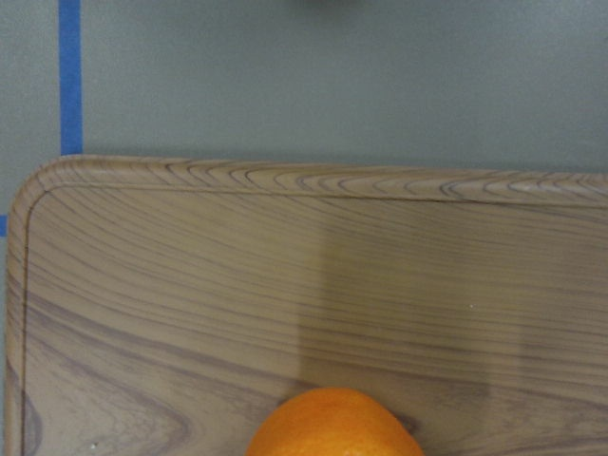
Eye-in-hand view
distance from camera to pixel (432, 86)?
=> 0.192m
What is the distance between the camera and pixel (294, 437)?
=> 0.149m
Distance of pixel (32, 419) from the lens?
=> 0.190m
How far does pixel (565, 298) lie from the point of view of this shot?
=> 0.174m
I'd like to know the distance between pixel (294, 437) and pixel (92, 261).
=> 0.110m
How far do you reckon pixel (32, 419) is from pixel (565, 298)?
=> 0.228m
